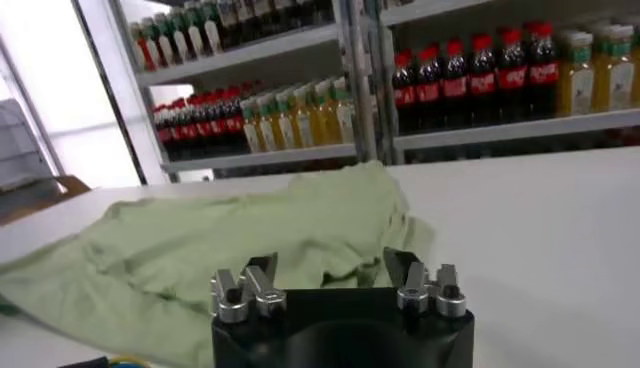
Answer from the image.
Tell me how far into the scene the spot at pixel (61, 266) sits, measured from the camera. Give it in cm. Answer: 45.3 cm
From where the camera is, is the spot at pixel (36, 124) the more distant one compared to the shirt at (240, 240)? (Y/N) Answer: Y
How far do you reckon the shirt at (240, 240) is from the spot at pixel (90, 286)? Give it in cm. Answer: 17.7 cm
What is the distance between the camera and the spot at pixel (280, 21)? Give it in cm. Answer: 106.3 cm
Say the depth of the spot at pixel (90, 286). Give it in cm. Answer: 38.2 cm
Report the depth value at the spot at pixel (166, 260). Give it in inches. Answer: 16.1 in
